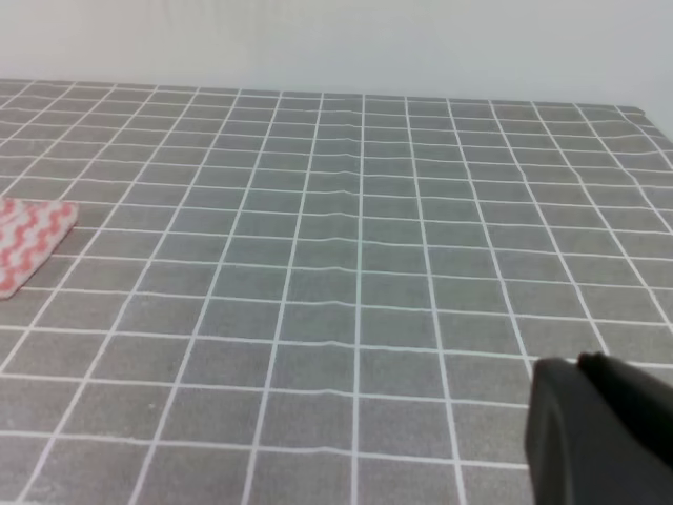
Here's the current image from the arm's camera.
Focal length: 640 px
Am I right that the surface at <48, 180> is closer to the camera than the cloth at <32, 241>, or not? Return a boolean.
False

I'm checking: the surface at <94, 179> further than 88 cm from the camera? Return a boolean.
False

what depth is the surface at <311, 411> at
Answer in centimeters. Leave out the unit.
29.7

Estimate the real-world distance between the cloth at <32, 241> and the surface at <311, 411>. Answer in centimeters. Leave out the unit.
23.1

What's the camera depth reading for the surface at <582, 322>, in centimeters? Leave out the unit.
35.9

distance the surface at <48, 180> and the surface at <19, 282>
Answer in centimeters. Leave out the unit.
13.5

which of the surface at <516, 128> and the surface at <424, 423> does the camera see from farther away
surface at <516, 128>

